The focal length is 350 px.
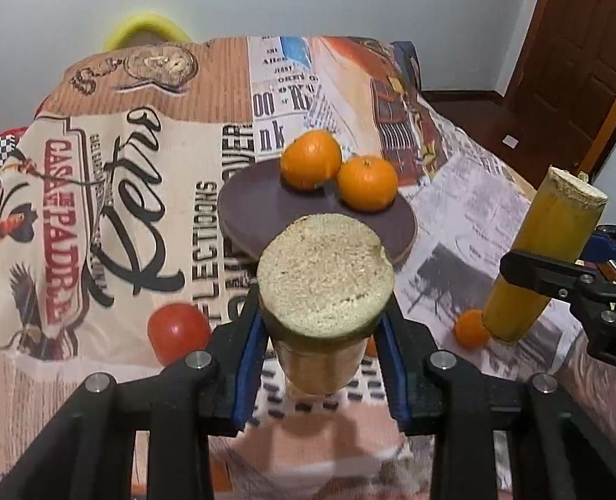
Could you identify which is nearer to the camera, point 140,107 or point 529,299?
point 529,299

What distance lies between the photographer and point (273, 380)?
237mm

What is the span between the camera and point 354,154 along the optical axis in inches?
16.66

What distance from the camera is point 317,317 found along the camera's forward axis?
9.0cm

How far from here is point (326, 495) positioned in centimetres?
17.9

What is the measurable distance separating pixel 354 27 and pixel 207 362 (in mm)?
1574

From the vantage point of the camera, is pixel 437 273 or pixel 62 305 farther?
pixel 437 273

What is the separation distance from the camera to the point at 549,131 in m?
1.63

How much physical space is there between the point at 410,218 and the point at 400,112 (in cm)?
23.8

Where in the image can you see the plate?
(260, 209)

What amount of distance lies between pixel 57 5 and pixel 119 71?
86.8 cm

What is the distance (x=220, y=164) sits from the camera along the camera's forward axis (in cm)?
39.1

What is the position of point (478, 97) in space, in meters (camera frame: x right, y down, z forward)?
(1.114, -0.970, 1.906)

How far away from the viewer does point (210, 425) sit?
0.07 meters

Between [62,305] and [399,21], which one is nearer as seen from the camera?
[62,305]

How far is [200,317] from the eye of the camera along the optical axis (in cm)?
23.0

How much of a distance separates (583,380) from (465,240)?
20.3cm

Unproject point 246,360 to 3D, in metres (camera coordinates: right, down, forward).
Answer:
(-0.016, 0.029, 0.085)
